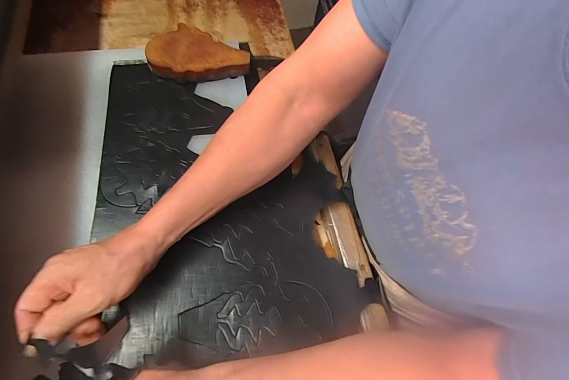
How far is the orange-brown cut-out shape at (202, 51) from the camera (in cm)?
49.2
